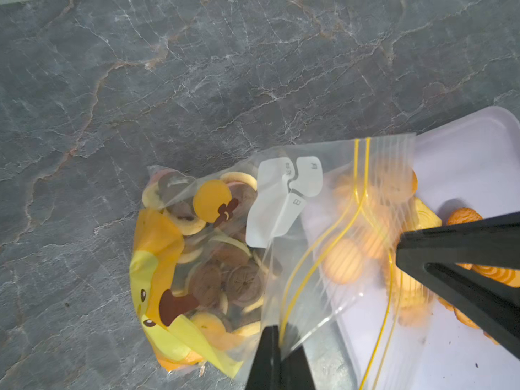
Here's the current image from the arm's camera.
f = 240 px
**If we only count the gripper's forward direction, how far is the ziploc bag at pixel (202, 314) from the fingertips?**
roughly 1.6 inches

**Would lining up on the ziploc bag at pixel (202, 314) mean heading right? True or false?**
false

